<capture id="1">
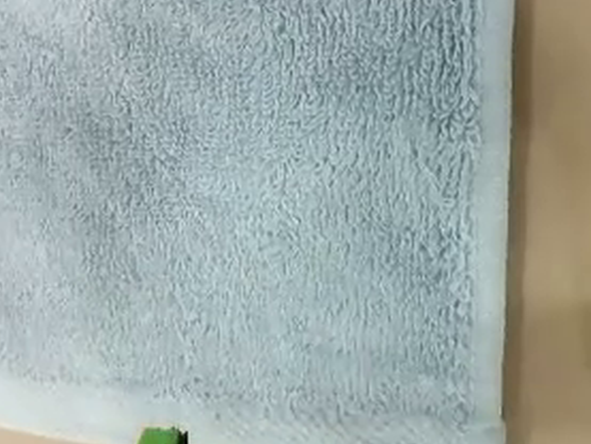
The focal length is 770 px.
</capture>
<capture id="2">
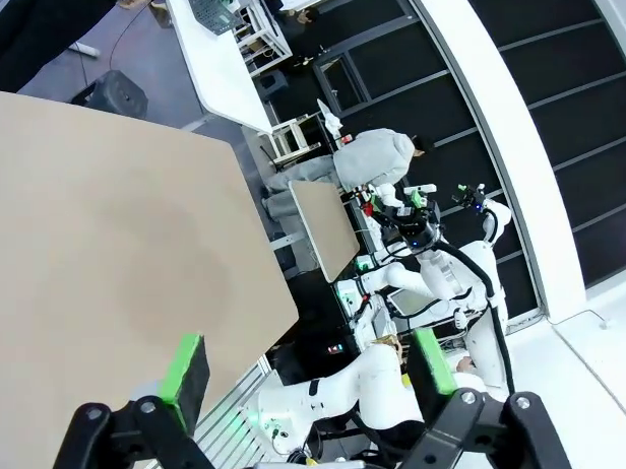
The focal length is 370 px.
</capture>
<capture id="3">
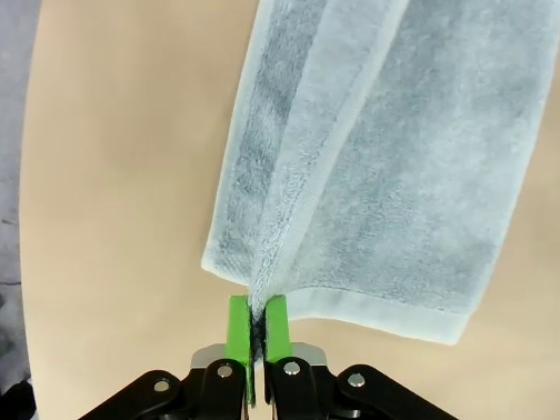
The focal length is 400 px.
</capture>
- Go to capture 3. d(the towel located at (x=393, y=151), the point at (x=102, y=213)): 16.4 centimeters
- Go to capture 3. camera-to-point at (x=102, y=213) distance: 21.6 centimeters
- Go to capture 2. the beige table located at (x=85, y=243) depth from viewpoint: 48.4 centimeters
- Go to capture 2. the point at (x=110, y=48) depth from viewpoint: 201.9 centimeters
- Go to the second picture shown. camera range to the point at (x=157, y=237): 64.9 centimeters
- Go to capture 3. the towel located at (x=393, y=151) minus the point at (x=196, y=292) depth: -3.3 centimeters
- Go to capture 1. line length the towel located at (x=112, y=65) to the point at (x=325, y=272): 6.1 centimeters
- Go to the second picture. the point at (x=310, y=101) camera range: 480.6 centimeters
